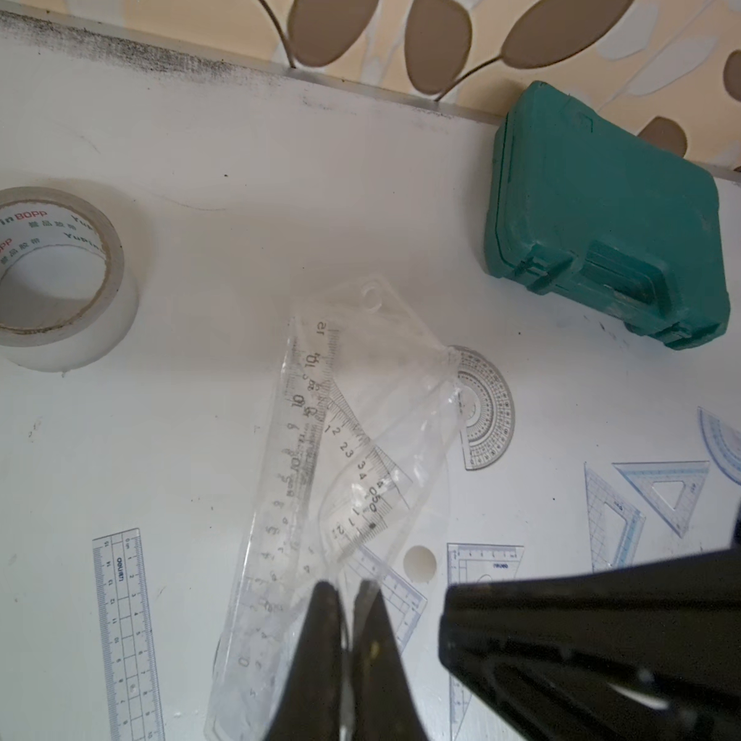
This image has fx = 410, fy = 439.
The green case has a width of 24.4 centimetres.
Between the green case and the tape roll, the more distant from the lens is the green case.
